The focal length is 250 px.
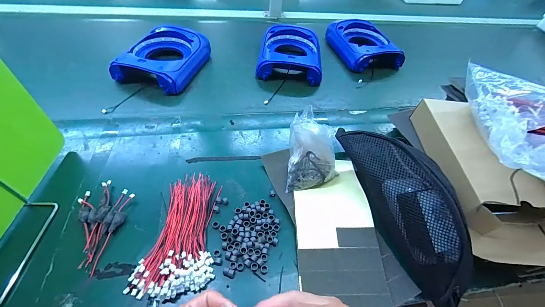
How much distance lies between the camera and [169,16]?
0.826 m

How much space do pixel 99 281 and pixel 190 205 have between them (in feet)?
0.476

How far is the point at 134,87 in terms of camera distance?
0.575 meters

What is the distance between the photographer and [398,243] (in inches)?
14.59

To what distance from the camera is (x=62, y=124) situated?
47.8 cm

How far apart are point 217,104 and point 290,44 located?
0.968 feet

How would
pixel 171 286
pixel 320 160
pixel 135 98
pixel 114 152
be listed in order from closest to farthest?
pixel 171 286 → pixel 320 160 → pixel 114 152 → pixel 135 98

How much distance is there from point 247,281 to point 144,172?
10.11 inches

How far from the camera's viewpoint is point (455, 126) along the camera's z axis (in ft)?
1.443

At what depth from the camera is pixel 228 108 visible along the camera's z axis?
0.562 metres

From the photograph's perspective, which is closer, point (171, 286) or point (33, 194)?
point (171, 286)

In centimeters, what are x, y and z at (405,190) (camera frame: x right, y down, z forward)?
(19.7, 5.5, 36.3)

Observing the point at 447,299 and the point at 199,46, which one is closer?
the point at 447,299

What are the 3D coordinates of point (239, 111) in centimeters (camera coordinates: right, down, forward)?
(-7.6, -9.6, 56.2)

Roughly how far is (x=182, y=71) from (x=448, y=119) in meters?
0.564

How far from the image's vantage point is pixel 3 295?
29.9cm

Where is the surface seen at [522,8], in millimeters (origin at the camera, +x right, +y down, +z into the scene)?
(1353, -783, 1326)

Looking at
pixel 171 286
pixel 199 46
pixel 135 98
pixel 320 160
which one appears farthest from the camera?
pixel 199 46

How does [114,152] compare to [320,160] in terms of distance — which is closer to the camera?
[320,160]

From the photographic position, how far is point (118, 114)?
512mm

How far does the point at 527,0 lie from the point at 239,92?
5.671 feet

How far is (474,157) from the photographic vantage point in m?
0.388

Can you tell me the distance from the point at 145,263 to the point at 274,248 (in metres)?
0.178
